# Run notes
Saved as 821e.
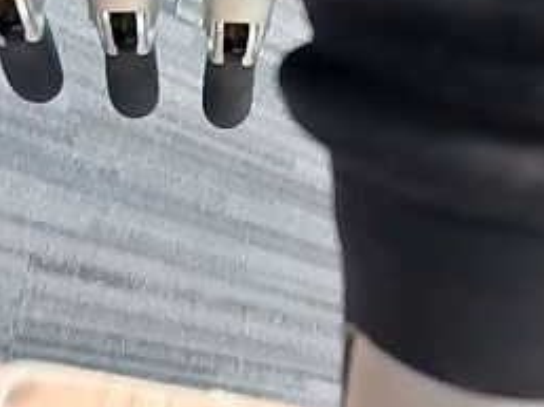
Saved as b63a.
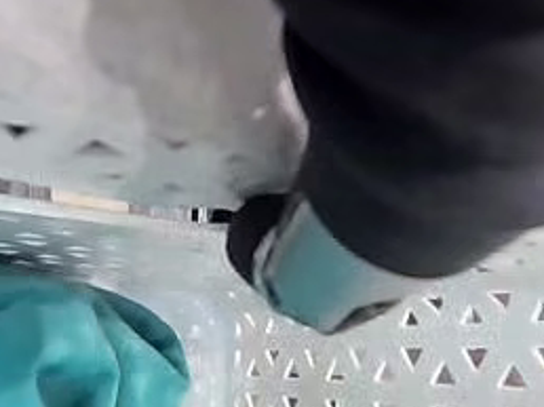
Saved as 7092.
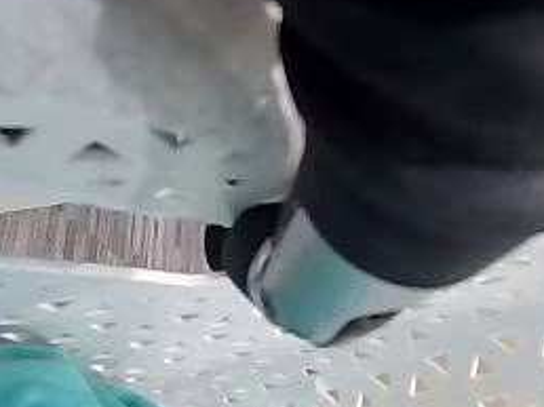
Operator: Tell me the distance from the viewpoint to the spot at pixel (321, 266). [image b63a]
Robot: Around 3.6 in
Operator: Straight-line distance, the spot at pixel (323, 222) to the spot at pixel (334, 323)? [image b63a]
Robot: Around 1.3 in
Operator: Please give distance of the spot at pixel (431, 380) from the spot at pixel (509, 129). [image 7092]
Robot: Around 6.0 in
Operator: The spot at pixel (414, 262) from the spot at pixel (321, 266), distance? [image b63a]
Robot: Around 0.6 in
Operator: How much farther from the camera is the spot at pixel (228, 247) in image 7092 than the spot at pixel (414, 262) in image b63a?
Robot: 0.9 in
